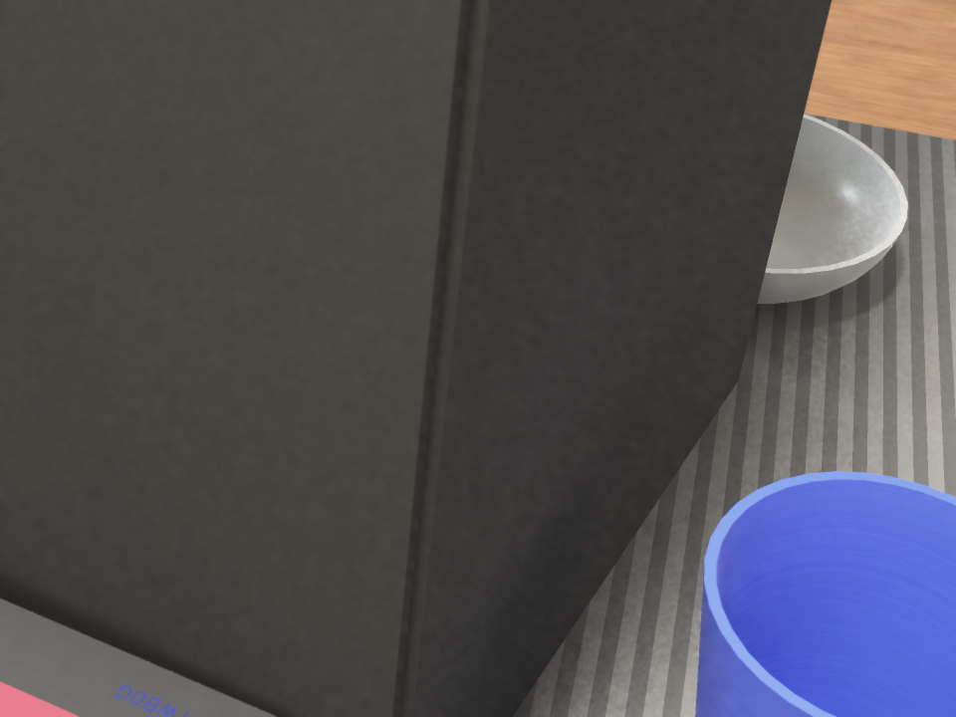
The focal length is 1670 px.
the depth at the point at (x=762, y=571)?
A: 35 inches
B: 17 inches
B: 17 inches

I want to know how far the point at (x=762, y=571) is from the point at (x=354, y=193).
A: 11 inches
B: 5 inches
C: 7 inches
C: 7 inches

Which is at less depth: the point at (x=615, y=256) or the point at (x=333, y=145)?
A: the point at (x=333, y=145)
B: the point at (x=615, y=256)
A: the point at (x=333, y=145)

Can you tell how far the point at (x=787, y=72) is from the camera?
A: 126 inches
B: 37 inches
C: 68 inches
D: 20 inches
D: 20 inches

